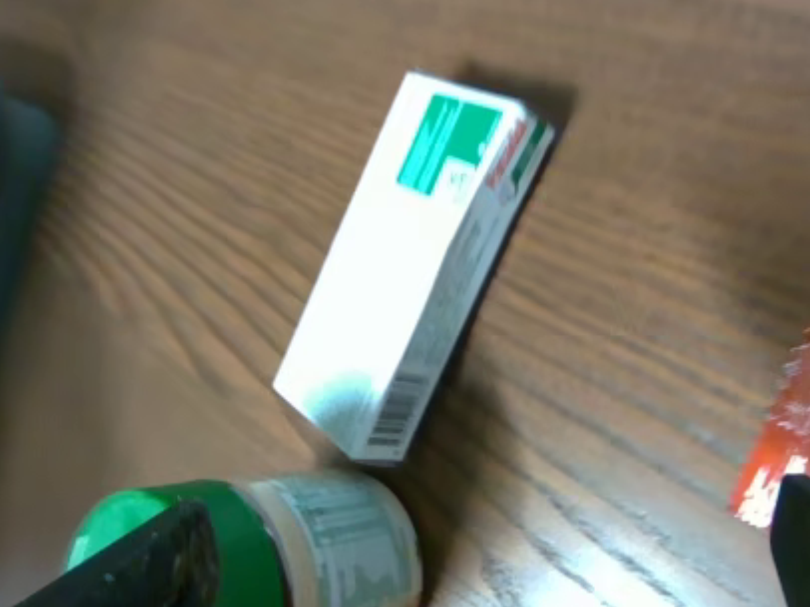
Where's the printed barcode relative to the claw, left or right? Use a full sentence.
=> To center on the printed barcode, the arm must translate left.
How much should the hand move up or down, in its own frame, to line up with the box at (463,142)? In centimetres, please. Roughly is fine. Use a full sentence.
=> In the tool frame, the vertical correction needed to align with the box at (463,142) is 4 centimeters up.
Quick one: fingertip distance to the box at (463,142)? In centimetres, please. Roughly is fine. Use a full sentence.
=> The straight-line distance between the gripper tips and the box is 13 centimeters.
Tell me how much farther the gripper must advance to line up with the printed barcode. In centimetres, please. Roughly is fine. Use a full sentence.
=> Only counting the approach direction, the printed barcode is forward of the fingertip plane by 10 centimeters.
